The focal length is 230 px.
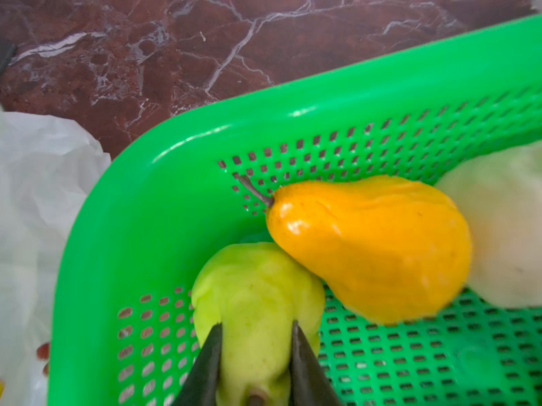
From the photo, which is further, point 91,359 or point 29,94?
point 29,94

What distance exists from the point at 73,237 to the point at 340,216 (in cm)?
11.1

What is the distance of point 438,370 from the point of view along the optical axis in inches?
5.87

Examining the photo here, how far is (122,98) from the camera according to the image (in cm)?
21.6

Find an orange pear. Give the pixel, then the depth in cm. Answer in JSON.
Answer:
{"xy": [369, 246], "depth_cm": 9.7}

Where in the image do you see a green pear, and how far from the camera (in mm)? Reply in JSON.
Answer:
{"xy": [253, 298], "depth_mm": 86}

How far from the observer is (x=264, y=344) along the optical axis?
0.246 feet

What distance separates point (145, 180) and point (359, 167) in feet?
0.342

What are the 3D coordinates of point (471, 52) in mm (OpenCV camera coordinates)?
(72, -51, 88)

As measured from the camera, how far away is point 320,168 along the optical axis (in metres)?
0.118

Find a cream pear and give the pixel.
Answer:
(527,228)

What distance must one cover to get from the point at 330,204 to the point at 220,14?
0.228m

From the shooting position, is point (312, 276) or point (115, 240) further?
point (312, 276)

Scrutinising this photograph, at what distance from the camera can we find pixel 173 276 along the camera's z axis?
4.86 inches

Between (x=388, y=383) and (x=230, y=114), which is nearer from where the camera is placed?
(x=230, y=114)

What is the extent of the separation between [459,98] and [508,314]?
13.4 cm

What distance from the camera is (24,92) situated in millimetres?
230

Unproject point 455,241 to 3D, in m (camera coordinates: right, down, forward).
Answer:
(0.074, 0.014, 0.098)

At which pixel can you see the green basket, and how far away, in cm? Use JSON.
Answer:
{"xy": [147, 210], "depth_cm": 10.0}

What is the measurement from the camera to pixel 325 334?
15.6 cm

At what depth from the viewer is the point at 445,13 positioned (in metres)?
0.203
